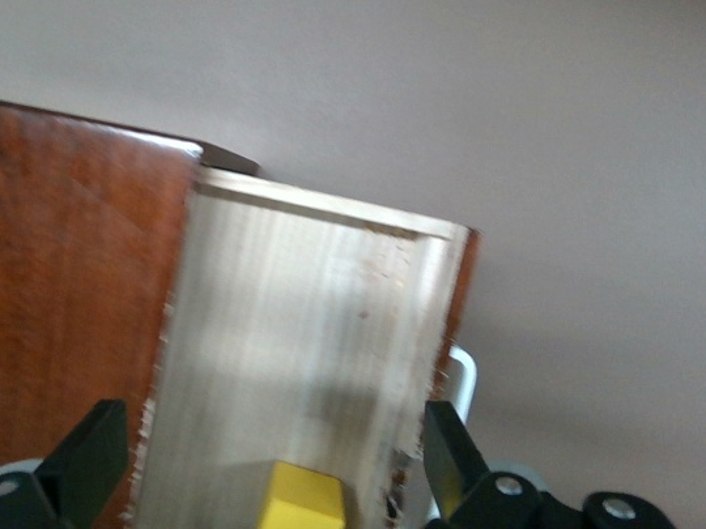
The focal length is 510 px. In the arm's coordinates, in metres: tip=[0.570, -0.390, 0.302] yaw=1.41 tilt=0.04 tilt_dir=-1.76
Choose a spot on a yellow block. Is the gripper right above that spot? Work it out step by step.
Yellow block: pixel (307, 496)
Where the gripper would land: (304, 285)
Gap right in the image ≈ 0.001 m
Gap up in the image ≈ -0.133 m
Image right, in the arm's axes = (cos(yaw), sin(yaw)) = (cos(1.41), sin(1.41)) = (0.160, 0.987)
Image up, in the arm's axes = (-sin(yaw), cos(yaw)) = (-0.987, 0.160)
Move = gap right × image right + gap up × image up = 0.001 × (0.160, 0.987) + (-0.133) × (-0.987, 0.160) = (0.131, -0.020) m
New position = tip + move = (0.570, -0.390) + (0.131, -0.020) = (0.701, -0.410) m
Length of the move = √(0.131² + (-0.020)²) = 0.133 m
Lined up (within 0.02 m)? 0.133 ≥ 0.02, so no
